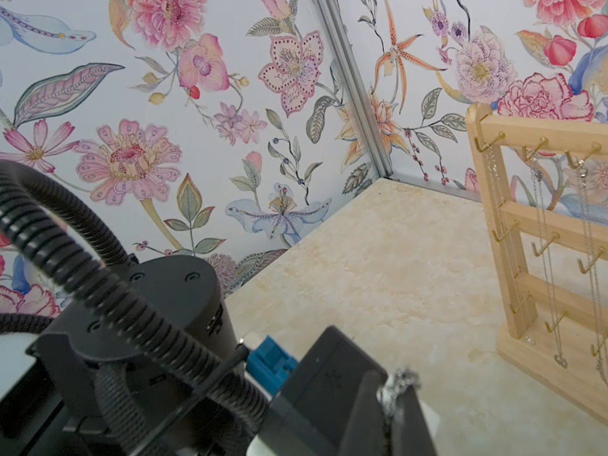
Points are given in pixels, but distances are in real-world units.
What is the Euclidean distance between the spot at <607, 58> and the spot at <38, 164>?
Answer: Looks like 82.8cm.
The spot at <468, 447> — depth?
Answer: It's about 39.7cm away.
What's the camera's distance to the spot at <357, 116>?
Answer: Maybe 90.6cm.
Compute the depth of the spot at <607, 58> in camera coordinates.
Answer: The spot at <607, 58> sits about 39.8cm away.
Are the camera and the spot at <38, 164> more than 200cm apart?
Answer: nope
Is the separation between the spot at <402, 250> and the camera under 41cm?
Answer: nope
